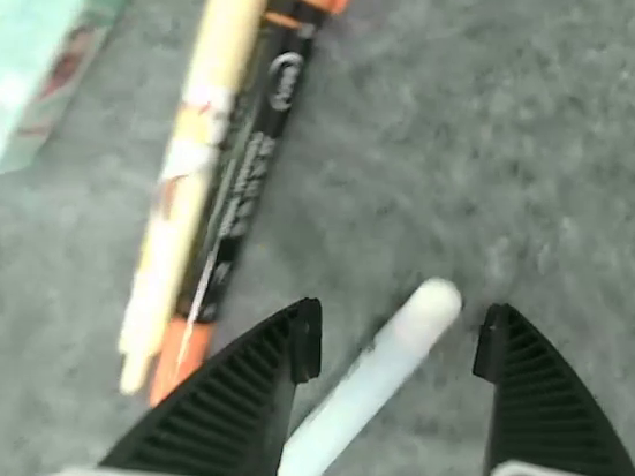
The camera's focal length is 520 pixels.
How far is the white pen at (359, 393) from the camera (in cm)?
12.7
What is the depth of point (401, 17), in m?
0.116
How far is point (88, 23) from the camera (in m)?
0.117
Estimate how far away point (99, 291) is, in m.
0.134
